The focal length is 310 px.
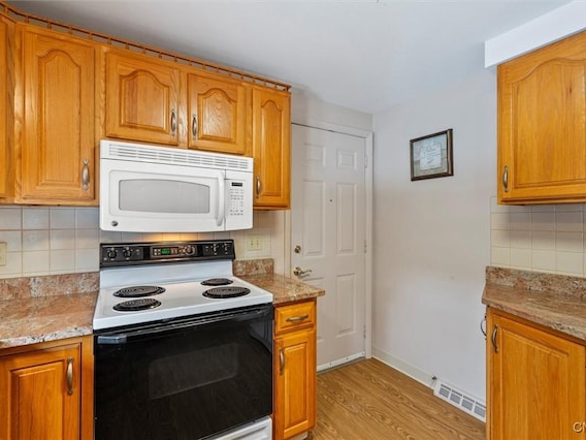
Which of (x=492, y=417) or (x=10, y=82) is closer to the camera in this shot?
(x=10, y=82)

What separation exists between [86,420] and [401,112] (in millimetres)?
2869

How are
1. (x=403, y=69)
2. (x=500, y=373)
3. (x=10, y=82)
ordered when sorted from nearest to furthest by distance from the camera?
(x=10, y=82)
(x=500, y=373)
(x=403, y=69)

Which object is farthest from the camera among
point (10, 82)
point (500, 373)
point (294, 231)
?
point (294, 231)

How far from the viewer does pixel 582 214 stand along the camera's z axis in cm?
167

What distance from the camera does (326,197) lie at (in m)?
2.65

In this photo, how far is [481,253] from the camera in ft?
6.93

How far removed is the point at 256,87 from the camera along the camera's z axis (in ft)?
6.29

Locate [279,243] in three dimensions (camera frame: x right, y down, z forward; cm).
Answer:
(-11, 18, 236)

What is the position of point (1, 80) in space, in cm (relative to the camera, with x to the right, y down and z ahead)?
(-122, -58, 125)

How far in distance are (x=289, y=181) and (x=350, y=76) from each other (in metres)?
0.88

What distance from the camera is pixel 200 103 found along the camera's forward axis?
68.2 inches

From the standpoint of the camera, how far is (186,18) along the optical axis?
153cm

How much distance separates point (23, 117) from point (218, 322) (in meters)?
1.26

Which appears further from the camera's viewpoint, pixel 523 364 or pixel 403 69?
pixel 403 69

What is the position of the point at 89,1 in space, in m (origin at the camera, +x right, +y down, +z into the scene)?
(-0.94, -1.01, 1.39)

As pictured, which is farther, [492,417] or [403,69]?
[403,69]

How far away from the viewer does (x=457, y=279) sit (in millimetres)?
2251

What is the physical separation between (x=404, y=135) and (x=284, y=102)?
1177 mm

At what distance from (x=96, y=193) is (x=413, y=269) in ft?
7.56

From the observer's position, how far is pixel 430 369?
242 centimetres

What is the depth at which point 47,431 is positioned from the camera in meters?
1.15

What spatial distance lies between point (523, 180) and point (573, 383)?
943 mm
